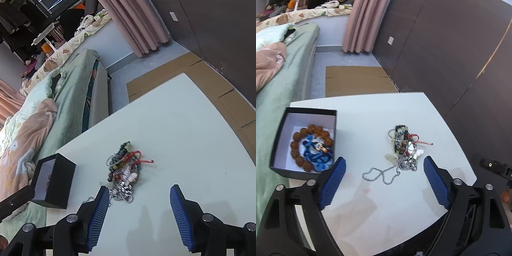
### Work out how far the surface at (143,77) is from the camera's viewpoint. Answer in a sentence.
From where the picture was taken, the surface at (143,77) is about 138.0 centimeters away.

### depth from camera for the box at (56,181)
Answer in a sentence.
The estimated depth of the box at (56,181) from the camera is 30.5 centimeters.

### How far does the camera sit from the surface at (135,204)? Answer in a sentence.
Along the camera's viewing axis, the surface at (135,204) is 22.4 centimeters out.

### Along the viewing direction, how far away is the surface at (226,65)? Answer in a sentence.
The camera sees the surface at (226,65) at a depth of 73.8 centimeters.

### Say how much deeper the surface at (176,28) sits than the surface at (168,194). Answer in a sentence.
Relative to the surface at (168,194), the surface at (176,28) is further back by 99.0 centimeters.

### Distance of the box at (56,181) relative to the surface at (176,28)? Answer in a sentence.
The surface at (176,28) and the box at (56,181) are 149.3 centimeters apart.

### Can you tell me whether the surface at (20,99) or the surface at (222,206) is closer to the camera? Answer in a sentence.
Of the two, the surface at (20,99) and the surface at (222,206), the one nearest the camera is the surface at (222,206).

